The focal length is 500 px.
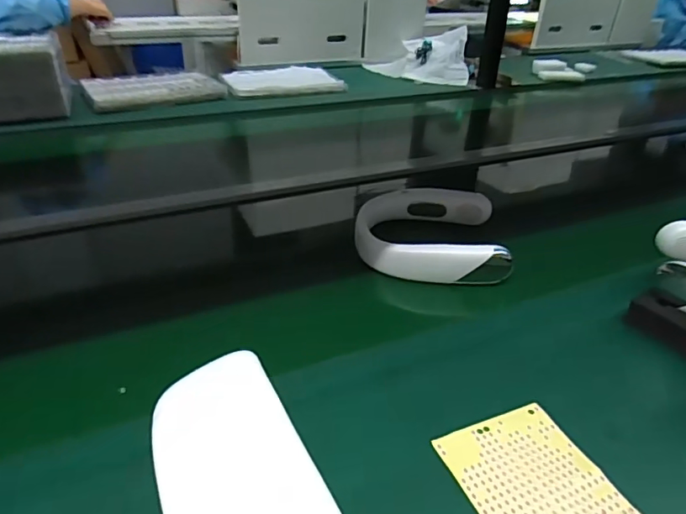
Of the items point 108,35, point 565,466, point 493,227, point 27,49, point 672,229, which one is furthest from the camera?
point 493,227

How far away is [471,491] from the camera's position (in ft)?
1.290

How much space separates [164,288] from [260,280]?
43.2 cm

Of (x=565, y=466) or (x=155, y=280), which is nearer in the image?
(x=565, y=466)

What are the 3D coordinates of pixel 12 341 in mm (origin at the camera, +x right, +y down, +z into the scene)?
(-1367, 349, 2069)

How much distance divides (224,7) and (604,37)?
172.2 centimetres

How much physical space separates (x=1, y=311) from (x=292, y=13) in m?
1.660

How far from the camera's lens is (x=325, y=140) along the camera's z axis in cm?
182.2

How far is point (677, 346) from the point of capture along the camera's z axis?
0.536 m

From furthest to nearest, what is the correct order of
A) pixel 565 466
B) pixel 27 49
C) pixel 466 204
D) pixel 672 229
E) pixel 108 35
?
pixel 108 35
pixel 27 49
pixel 466 204
pixel 672 229
pixel 565 466

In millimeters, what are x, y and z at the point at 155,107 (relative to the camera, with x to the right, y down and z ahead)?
(-465, -371, 1237)

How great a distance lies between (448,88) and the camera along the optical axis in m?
1.528

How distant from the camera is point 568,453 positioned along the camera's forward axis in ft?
1.394

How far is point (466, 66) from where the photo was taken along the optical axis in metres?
1.593

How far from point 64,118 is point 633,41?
2.329 m

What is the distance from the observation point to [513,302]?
2.182ft

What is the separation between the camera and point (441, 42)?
164.8 centimetres

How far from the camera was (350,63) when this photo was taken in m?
1.678

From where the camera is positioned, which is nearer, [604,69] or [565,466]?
[565,466]

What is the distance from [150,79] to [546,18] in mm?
1516

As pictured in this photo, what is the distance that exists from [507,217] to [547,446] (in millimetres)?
1710

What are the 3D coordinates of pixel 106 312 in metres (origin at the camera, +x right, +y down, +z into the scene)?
(-1.062, 0.247, 2.246)
